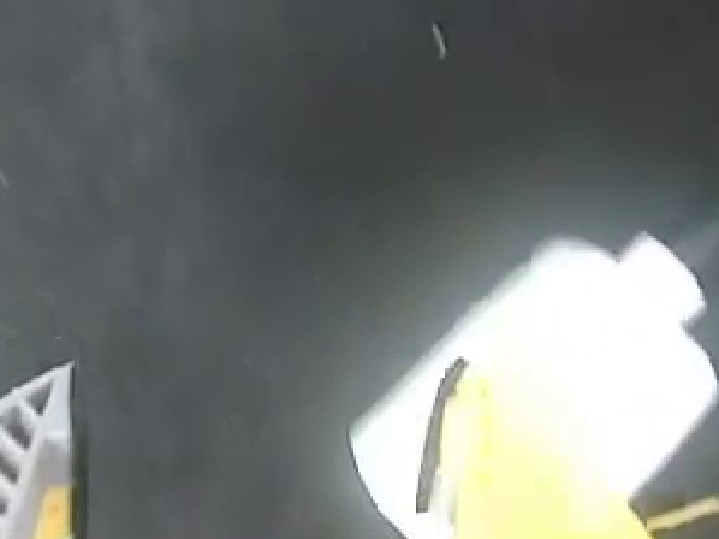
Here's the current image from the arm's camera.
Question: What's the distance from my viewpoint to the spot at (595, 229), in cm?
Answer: 17.6 centimeters

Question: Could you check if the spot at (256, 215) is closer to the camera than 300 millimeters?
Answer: Yes

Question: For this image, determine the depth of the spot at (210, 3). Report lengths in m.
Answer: 0.163 meters

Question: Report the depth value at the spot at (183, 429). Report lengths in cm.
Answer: 17.5 centimeters

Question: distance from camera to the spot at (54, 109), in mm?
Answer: 164 millimeters

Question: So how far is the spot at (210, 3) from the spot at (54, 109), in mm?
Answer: 29 millimeters

